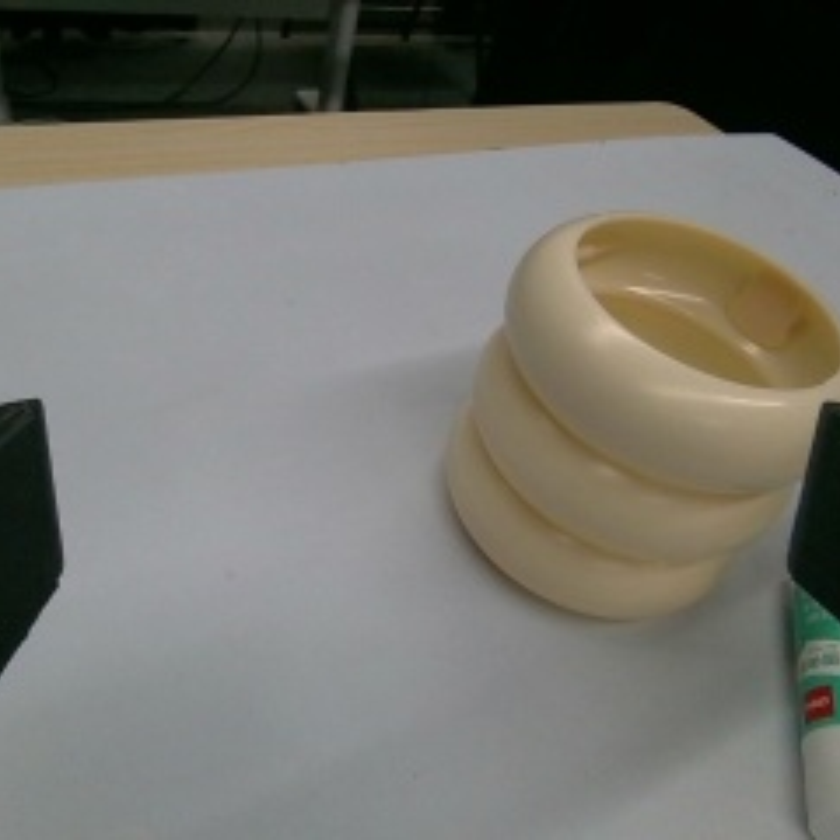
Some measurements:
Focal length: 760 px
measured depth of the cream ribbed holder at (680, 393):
18.5 centimetres.
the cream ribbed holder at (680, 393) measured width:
9.4 centimetres.
